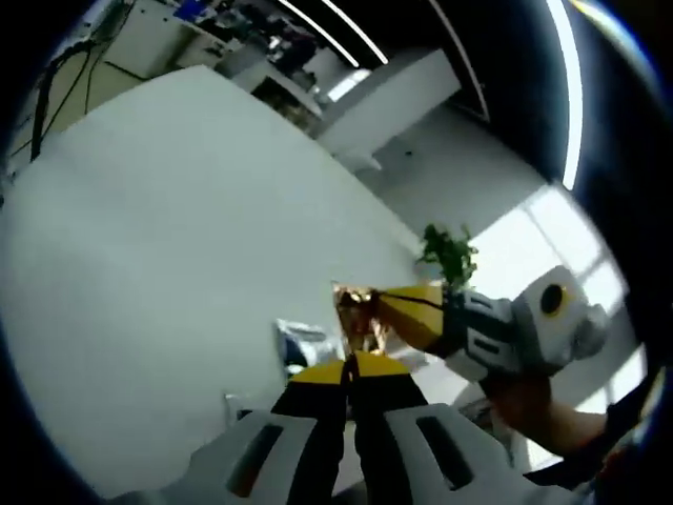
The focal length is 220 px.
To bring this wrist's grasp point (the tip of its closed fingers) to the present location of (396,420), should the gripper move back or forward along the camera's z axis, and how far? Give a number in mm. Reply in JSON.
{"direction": "back", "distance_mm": 72}

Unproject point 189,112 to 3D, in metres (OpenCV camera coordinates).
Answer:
(-0.350, -0.320, 0.349)

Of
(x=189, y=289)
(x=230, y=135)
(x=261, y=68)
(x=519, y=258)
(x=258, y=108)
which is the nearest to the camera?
(x=189, y=289)

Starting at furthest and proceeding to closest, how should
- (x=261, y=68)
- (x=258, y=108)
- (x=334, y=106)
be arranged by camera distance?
(x=334, y=106), (x=261, y=68), (x=258, y=108)

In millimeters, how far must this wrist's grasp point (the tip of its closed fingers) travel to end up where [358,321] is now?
17

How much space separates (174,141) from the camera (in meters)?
0.278

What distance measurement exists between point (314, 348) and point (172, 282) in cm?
20.4

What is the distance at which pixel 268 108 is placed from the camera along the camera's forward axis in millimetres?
796

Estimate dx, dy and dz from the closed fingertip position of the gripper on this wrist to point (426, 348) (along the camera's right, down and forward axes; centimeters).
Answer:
(6.0, 1.5, 0.9)

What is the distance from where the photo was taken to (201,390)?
5.76 inches

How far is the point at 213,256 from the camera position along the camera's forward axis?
0.252 meters

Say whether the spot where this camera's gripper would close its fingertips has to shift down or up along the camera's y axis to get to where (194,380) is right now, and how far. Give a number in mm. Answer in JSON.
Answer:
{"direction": "down", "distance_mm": 69}

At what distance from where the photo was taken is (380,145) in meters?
2.921

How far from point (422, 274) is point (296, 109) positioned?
9.691 feet

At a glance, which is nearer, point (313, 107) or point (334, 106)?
point (313, 107)

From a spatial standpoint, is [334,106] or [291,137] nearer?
[291,137]

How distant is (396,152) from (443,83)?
143.1 cm

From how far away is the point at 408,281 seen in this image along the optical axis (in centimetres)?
86.1

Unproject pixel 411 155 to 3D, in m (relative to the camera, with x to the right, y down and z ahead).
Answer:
(1.097, -1.510, 3.171)

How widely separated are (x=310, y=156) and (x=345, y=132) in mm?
2175

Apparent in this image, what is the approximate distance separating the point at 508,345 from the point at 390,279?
1.914 ft

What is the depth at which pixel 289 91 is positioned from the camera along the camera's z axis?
1.813m

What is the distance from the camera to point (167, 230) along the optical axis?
8.22 inches

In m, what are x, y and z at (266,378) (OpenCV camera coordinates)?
(-0.084, 0.142, 0.211)

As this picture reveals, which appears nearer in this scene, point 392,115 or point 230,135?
point 230,135

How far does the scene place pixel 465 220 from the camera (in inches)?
96.02

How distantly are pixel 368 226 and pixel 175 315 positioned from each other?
2.459 ft
